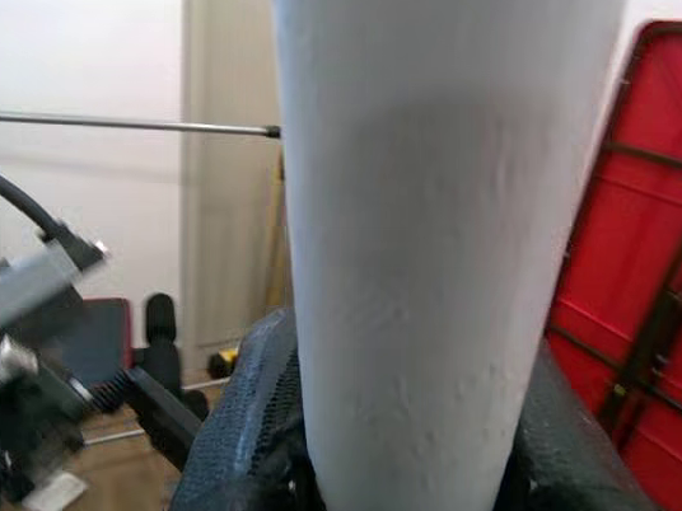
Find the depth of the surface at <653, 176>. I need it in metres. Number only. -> 0.904
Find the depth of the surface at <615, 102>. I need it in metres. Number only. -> 0.934
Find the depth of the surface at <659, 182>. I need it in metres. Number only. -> 0.899
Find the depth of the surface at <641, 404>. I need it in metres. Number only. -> 0.958
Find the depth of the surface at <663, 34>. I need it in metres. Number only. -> 0.863
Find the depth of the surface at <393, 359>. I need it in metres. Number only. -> 0.058
